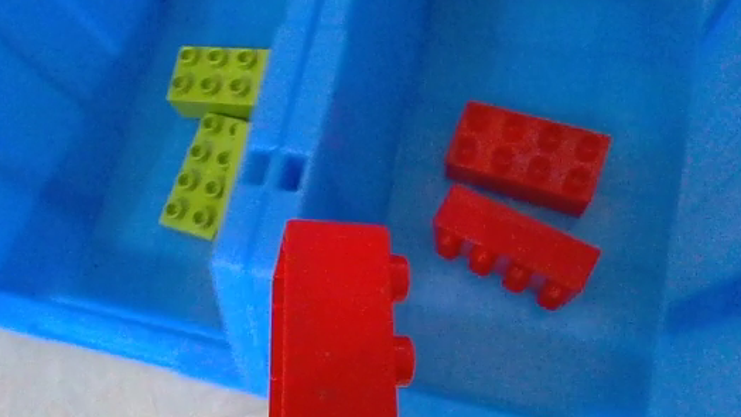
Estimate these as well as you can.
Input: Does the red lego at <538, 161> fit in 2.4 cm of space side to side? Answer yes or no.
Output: no
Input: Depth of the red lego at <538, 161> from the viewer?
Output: about 23.8 cm
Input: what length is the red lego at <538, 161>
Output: about 6.3 cm
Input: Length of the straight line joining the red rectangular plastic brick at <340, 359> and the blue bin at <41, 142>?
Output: about 23.2 cm
